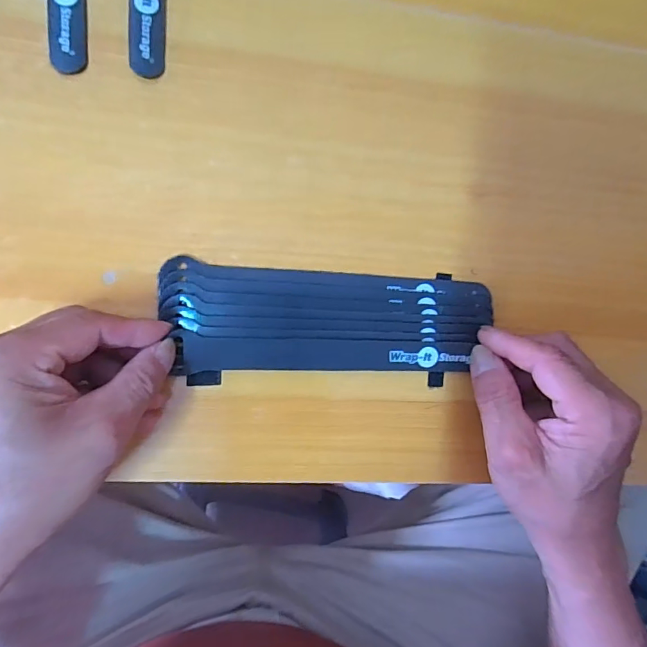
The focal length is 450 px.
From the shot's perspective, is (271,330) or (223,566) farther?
(223,566)

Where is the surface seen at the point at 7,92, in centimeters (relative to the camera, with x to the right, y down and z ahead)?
(-17.4, -12.8, 24.9)

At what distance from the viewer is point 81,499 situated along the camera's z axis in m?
0.197

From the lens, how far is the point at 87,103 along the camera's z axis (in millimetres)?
257

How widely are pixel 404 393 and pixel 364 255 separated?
89 mm

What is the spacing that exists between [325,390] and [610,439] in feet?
0.491

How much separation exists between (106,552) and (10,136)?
280 millimetres

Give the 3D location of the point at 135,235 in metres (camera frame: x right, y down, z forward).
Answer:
(-0.108, -0.051, 0.259)

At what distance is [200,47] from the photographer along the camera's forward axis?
0.267 metres

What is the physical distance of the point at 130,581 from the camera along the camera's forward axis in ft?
1.089

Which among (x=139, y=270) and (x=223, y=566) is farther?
(x=223, y=566)

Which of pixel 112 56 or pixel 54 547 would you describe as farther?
pixel 54 547

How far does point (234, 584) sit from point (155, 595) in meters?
0.059

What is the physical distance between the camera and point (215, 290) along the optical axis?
0.262m

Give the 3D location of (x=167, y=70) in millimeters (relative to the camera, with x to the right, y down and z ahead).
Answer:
(-91, -147, 263)

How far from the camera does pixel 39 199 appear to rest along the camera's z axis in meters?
0.253

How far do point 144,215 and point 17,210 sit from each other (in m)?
0.067

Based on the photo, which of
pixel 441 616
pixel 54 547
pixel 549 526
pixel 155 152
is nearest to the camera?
pixel 549 526

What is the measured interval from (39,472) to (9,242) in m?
0.136

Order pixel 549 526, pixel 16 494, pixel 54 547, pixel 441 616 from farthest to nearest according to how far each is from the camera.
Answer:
pixel 441 616
pixel 54 547
pixel 549 526
pixel 16 494

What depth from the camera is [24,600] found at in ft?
0.949

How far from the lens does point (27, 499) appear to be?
0.598 feet

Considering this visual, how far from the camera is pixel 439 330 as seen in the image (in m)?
0.277
